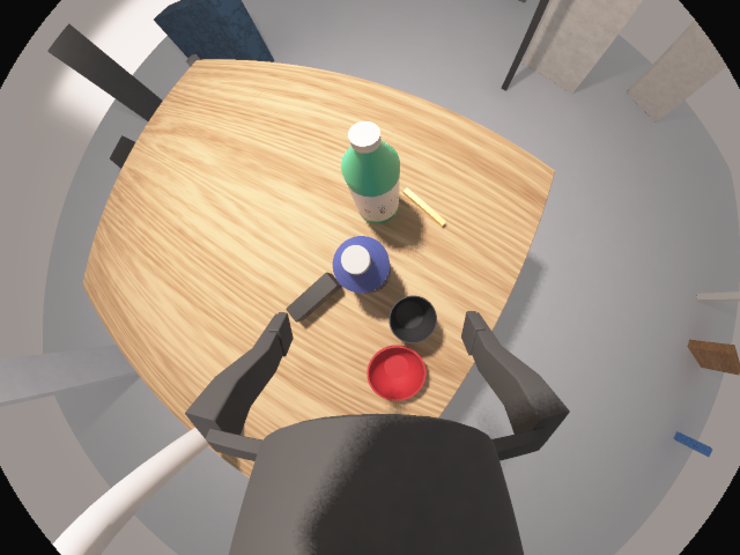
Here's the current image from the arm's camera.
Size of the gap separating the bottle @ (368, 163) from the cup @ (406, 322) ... 121 millimetres
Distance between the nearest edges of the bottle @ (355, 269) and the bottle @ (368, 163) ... 43 millimetres
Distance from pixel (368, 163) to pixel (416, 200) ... 173 millimetres
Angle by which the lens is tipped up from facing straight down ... 6°
